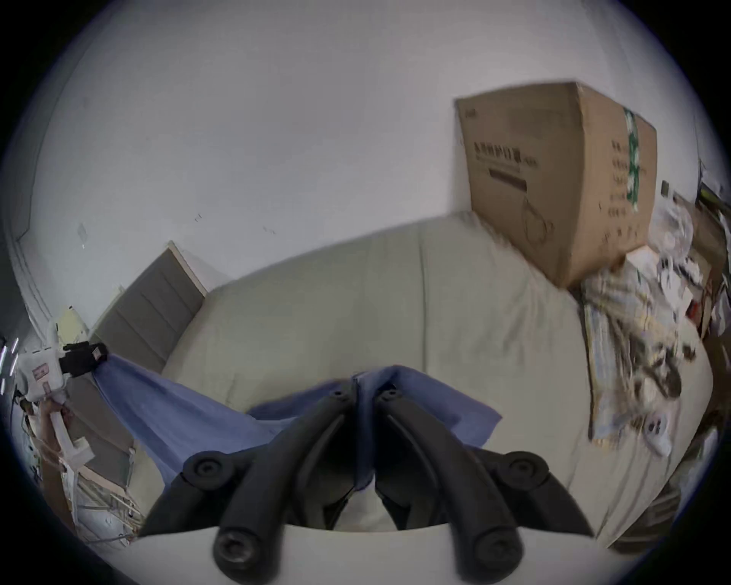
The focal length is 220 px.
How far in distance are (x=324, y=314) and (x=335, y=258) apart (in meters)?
0.314

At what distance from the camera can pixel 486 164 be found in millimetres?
607

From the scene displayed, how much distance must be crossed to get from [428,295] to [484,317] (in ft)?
0.510

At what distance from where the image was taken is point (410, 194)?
0.844 metres

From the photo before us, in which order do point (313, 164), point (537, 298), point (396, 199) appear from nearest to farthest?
point (537, 298) < point (313, 164) < point (396, 199)

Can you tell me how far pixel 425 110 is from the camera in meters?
0.622

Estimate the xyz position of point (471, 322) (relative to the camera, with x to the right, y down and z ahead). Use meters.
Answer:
(0.238, 0.065, 0.445)

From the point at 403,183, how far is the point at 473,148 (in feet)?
1.060

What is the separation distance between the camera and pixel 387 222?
92.1 cm

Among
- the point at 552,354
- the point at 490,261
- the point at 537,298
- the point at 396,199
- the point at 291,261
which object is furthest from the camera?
the point at 291,261

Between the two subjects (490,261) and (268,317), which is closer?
(490,261)

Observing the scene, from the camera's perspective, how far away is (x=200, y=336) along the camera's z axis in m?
0.731

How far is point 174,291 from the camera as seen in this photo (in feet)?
2.706

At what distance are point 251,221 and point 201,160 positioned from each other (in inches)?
15.31

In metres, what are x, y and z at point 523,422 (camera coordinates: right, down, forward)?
(0.266, 0.217, 0.256)

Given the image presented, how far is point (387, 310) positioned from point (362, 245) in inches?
15.67

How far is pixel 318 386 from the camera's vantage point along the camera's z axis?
1.345ft

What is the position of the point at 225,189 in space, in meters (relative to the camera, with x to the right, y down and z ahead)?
(-0.619, -0.456, 0.757)

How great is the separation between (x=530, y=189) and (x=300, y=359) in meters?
0.762

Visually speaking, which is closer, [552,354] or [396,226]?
[552,354]

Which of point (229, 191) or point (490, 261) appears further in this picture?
point (229, 191)

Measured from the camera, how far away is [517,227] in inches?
22.13

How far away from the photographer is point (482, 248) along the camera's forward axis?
0.630 metres
